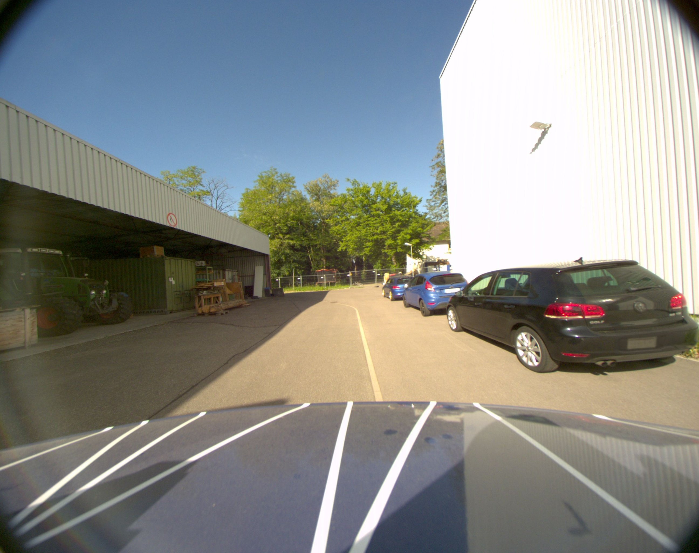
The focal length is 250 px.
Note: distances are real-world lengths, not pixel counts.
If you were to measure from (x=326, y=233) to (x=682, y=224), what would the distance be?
3817 cm

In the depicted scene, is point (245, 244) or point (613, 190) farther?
point (245, 244)

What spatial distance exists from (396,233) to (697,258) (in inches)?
1200

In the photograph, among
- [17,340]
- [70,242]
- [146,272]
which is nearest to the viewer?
[17,340]

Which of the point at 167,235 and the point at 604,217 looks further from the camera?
the point at 167,235

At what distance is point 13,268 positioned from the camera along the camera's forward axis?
7.98 m

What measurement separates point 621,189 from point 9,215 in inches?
853

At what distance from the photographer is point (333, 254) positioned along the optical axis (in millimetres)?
44581

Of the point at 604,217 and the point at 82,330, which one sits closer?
the point at 604,217

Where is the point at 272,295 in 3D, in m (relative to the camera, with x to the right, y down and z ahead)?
(-7.13, 1.49, 22.32)

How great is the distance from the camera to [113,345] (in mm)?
6865

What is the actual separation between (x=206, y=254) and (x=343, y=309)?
16.8 metres

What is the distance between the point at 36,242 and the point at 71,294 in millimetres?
11212

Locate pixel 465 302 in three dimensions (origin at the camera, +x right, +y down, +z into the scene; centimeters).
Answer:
(250, 51, 535)

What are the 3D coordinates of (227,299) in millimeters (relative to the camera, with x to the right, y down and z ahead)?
(-7970, 1327, 15891)

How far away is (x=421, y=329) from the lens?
7.16 meters

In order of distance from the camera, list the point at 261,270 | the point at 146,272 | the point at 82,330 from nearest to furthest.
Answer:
1. the point at 82,330
2. the point at 146,272
3. the point at 261,270

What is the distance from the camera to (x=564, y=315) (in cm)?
292

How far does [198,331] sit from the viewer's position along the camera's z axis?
8.33 metres

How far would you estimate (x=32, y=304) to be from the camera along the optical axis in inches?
300

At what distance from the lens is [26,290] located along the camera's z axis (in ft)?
25.7

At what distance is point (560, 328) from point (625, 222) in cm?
582

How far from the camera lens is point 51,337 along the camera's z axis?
7.49 m
